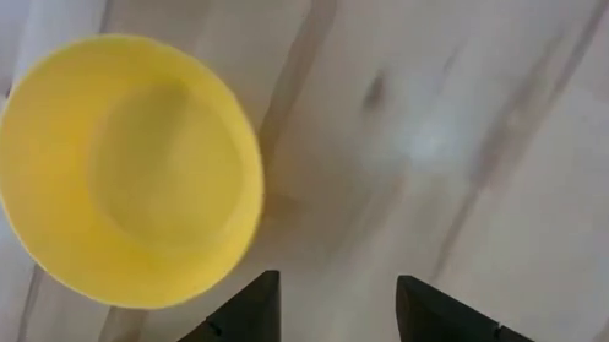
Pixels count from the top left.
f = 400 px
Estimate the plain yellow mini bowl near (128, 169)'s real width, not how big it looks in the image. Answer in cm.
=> It measures about 11.8cm.
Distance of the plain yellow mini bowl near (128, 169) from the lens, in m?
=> Looks like 0.219m.
